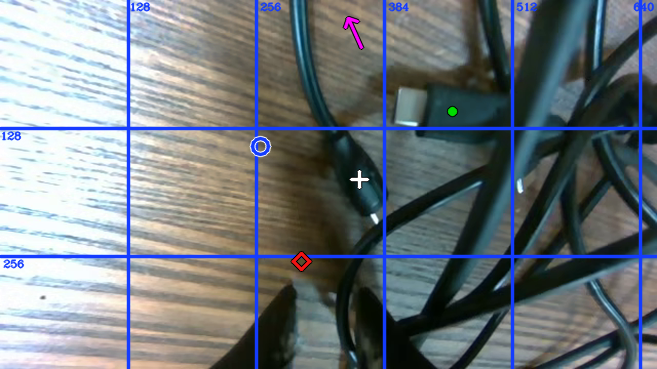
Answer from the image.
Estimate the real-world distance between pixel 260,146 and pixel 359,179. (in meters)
0.024
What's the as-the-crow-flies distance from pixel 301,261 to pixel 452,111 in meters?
0.054
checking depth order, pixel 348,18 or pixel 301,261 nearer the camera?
pixel 348,18
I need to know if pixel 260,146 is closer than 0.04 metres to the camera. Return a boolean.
False
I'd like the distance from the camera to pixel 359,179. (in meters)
0.079
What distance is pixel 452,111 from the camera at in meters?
0.075
